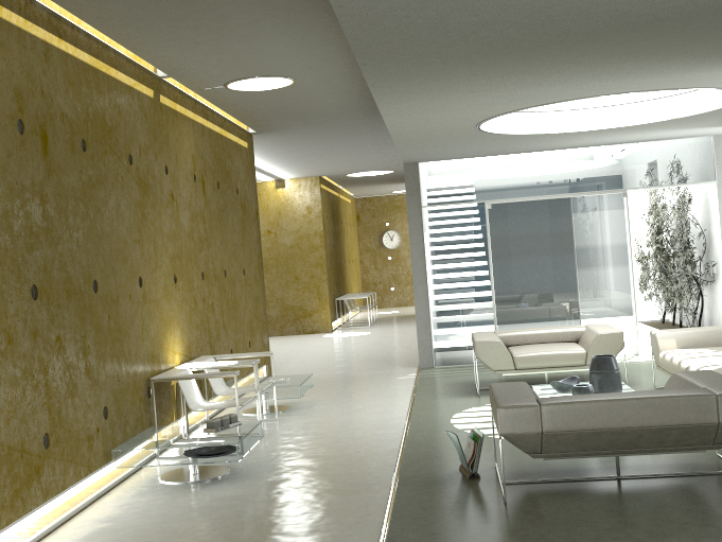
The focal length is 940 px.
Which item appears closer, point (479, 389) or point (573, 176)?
point (479, 389)

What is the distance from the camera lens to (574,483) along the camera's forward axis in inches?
233

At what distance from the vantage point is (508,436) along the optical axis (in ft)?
18.1

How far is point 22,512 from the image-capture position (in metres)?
5.22

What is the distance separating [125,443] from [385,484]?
6.32ft

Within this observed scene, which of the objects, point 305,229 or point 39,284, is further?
point 305,229

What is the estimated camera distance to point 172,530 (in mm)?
5453

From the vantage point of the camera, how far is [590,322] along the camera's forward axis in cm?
1218

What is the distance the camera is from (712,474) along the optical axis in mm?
5890

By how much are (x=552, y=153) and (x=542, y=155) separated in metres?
0.14

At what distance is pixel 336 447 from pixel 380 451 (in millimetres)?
447

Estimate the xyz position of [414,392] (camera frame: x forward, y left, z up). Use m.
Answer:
(10.24, -0.57, -1.32)

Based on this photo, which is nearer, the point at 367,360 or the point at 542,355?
the point at 542,355

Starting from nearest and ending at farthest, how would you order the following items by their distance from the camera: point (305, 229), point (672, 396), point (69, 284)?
1. point (672, 396)
2. point (69, 284)
3. point (305, 229)

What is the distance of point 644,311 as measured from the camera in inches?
674

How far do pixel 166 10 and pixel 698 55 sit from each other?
3657 millimetres

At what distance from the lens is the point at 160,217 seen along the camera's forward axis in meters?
8.27

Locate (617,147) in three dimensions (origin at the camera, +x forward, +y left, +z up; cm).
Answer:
(1215, -327, 157)

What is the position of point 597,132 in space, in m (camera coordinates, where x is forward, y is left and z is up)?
(10.65, -2.64, 1.56)

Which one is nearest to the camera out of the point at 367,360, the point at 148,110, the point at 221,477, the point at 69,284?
the point at 69,284

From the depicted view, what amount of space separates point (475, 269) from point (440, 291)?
1.74 feet

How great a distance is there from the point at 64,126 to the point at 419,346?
7047 mm

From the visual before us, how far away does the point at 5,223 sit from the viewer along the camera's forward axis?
17.3 ft
